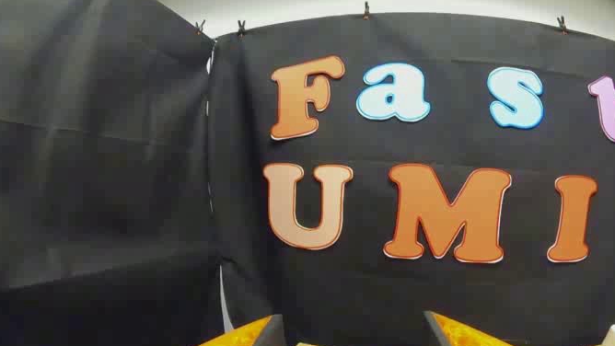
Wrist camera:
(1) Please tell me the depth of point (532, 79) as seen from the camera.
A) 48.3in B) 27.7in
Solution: B)
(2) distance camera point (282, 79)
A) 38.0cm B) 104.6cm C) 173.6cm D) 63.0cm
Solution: B)
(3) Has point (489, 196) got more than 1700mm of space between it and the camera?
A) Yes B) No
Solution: B)
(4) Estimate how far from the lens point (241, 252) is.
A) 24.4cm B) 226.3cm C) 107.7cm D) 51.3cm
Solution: C)
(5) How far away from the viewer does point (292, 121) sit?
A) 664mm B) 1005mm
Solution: B)
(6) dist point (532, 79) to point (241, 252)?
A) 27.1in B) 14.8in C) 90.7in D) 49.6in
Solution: D)
